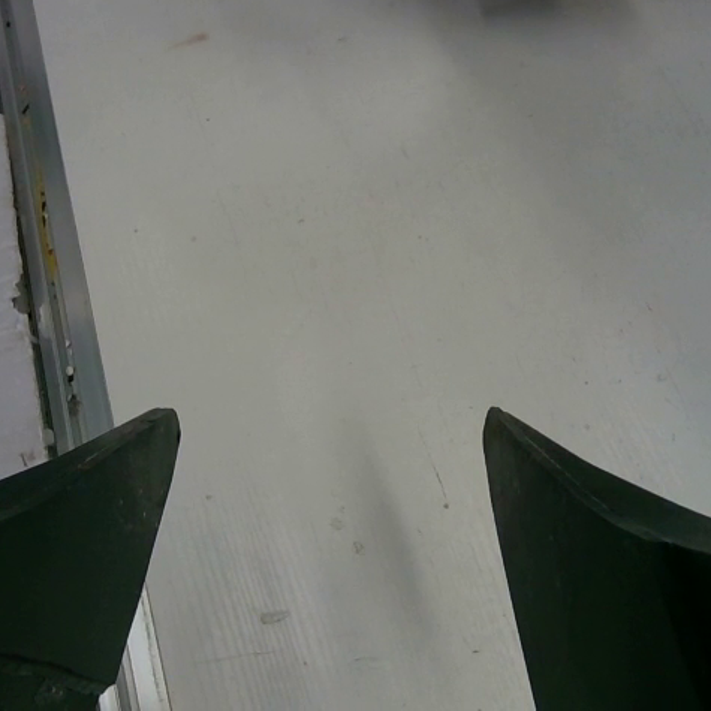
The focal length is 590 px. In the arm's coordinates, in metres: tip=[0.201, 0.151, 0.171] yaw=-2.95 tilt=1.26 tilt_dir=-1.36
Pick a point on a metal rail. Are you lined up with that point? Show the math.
Metal rail: at (32, 247)
Where the gripper would land if lowered straight down: (356, 505)
Gap right in the image ≈ -0.206 m
Gap up in the image ≈ 0.159 m
Image right, in the arm's axes = (cos(yaw), sin(yaw)) = (cos(-2.95), sin(-2.95)) = (-0.982, -0.190)
Image up, in the arm's axes = (-sin(yaw), cos(yaw)) = (0.190, -0.982)
Move = gap right × image right + gap up × image up = -0.206 × (-0.982, -0.190) + 0.159 × (0.190, -0.982) = (0.233, -0.117) m
Target = tip + move = (0.201, 0.151) + (0.233, -0.117) = (0.434, 0.034) m
Distance to move = √(0.233² + (-0.117)²) = 0.261 m
Lined up (within 0.02 m)? 0.261 ≥ 0.02, so no
